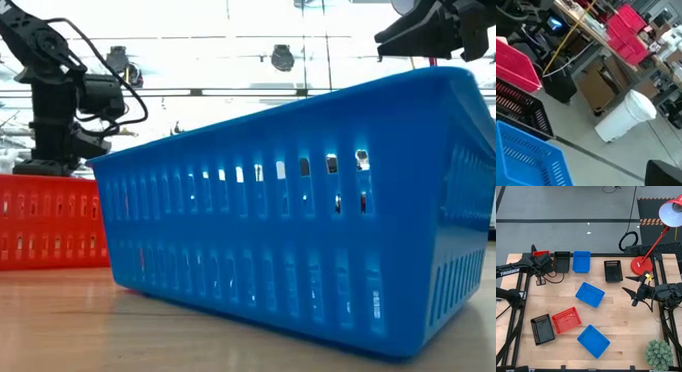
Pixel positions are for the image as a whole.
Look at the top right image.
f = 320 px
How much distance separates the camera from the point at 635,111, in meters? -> Looks like 3.268 m.
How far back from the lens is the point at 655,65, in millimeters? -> Close to 3547 mm.
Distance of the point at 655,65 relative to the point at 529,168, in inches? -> It's about 123.6 in.
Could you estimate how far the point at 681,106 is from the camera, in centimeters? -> 518.9 cm, roughly.
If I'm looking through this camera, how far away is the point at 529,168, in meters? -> Maybe 0.537 m.
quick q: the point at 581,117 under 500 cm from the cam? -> Yes.
